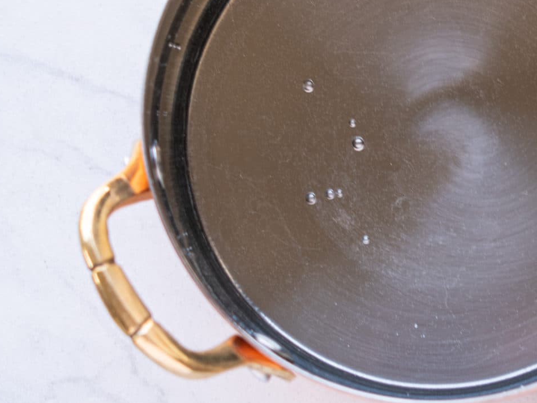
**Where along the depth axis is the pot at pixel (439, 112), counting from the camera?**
375 mm

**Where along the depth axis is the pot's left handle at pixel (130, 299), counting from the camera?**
340 mm

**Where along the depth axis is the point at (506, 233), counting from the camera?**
378 mm

